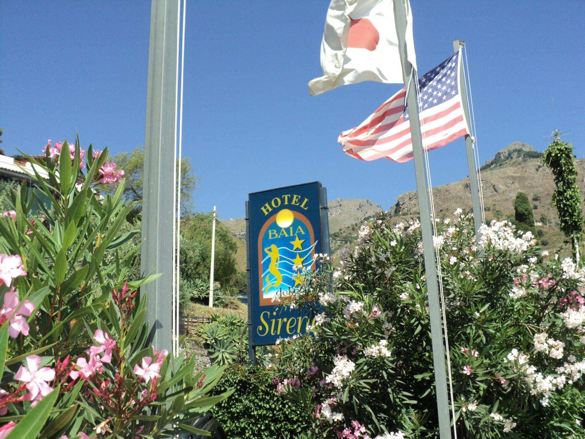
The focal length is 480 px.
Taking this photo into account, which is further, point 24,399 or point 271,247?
point 271,247

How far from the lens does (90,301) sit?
192 centimetres

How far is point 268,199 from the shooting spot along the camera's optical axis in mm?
10867

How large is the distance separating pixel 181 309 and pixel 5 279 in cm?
2224

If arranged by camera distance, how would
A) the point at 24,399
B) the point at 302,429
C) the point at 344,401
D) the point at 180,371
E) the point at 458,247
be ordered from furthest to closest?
the point at 302,429 > the point at 458,247 > the point at 344,401 > the point at 180,371 > the point at 24,399

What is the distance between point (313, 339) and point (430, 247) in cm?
186

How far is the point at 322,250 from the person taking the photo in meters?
9.94

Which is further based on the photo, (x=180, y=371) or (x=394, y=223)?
(x=394, y=223)

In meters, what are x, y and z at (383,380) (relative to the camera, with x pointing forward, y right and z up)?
(4.10, 0.78, -1.37)

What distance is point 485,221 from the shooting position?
280 inches

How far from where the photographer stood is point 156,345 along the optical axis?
2.27 m

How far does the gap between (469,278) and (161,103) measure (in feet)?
10.9

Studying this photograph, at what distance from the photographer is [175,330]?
2.48 m

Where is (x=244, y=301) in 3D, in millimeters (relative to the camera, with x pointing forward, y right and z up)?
(32094, -3176, -5501)

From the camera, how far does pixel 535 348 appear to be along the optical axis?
13.2ft

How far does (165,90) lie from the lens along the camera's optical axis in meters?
2.56

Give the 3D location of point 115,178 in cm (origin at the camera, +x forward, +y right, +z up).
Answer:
(251, -93, 22)

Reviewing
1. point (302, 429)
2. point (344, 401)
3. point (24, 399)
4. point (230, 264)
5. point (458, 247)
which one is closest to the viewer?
point (24, 399)

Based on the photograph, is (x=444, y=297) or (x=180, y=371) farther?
(x=444, y=297)

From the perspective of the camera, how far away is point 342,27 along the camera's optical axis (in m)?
5.01

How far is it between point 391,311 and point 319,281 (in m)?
1.26

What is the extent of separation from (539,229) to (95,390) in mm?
69269

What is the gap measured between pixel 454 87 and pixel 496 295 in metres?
2.98
